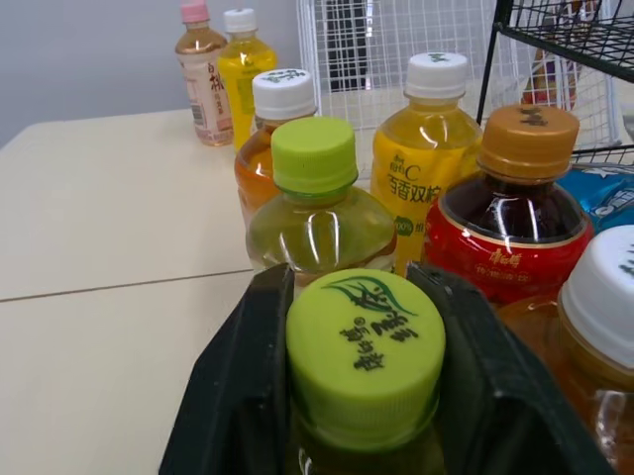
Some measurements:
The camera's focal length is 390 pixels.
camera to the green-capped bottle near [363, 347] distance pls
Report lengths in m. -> 0.068 m.
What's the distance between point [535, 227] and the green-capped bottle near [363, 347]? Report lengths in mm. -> 96 mm.
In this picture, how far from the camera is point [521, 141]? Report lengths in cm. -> 12.3 cm.
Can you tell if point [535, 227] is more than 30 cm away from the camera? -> No.
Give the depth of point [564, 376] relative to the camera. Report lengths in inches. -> 3.6 in.
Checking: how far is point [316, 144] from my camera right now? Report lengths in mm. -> 123 mm.
